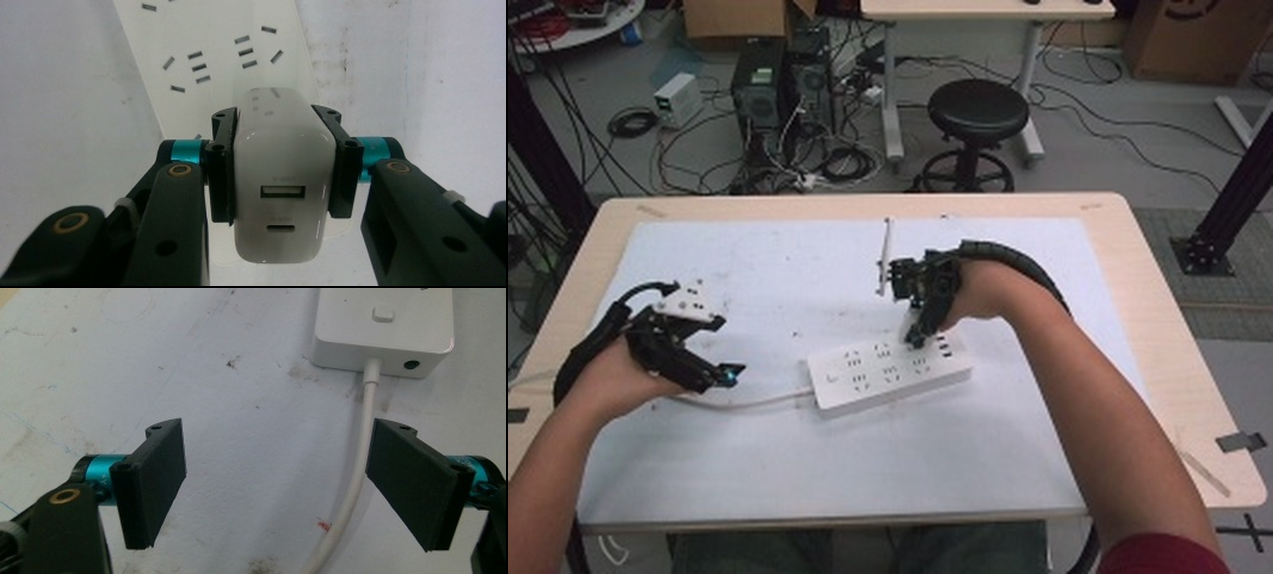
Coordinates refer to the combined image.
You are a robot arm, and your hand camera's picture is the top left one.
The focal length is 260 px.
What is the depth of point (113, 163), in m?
0.172
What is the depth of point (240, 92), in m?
0.135
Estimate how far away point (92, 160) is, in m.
0.172
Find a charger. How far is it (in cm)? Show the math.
Pixel: (283, 179)
Edge pixels: (235, 174), (331, 176)
Apparent span = sqrt((331 - 235)**2 + (176 - 174)**2) = 96 px
Physical span ~ 3.1 cm
Depth = focal length * physical span / apparent span = 260 * 3.1 / 96 = 8.4 cm
